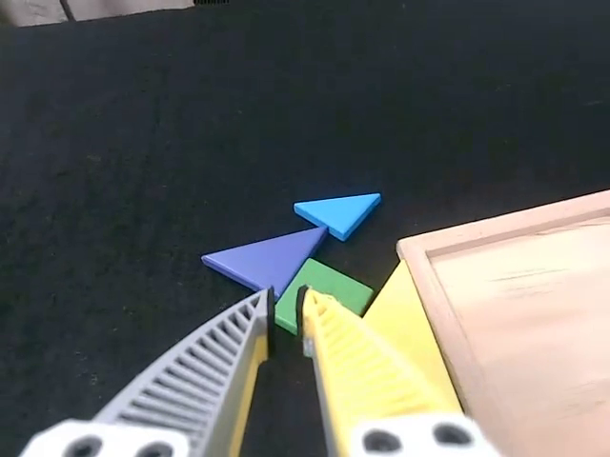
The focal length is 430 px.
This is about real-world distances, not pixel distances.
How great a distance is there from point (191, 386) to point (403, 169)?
0.196 meters

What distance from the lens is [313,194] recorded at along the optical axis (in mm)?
247

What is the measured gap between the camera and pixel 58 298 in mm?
222

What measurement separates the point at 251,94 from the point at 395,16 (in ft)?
0.456

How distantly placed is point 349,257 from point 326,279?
2.3 cm

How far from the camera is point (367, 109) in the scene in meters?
0.285

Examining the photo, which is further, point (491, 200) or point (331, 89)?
point (331, 89)

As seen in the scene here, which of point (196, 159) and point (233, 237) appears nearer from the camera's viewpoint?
point (233, 237)

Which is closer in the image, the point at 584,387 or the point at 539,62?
the point at 584,387

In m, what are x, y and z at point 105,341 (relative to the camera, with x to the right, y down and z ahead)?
(-0.090, 0.056, 0.206)

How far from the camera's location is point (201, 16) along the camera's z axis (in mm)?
370

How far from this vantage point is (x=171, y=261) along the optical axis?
229 millimetres

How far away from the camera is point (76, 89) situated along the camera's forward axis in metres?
0.326

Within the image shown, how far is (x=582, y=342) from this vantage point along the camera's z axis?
0.611 feet

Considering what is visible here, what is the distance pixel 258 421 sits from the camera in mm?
180

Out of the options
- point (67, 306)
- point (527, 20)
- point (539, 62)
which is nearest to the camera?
point (67, 306)

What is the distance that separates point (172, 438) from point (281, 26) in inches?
13.50

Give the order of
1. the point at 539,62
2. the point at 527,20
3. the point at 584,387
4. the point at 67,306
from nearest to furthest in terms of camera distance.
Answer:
the point at 584,387, the point at 67,306, the point at 539,62, the point at 527,20

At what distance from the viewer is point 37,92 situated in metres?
0.327

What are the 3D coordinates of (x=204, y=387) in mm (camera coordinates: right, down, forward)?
(-18, 33, 87)

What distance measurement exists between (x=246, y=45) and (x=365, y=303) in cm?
23.7

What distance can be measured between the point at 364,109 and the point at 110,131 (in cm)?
17.1

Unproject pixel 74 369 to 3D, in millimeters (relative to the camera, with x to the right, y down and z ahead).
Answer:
(-101, 67, 199)
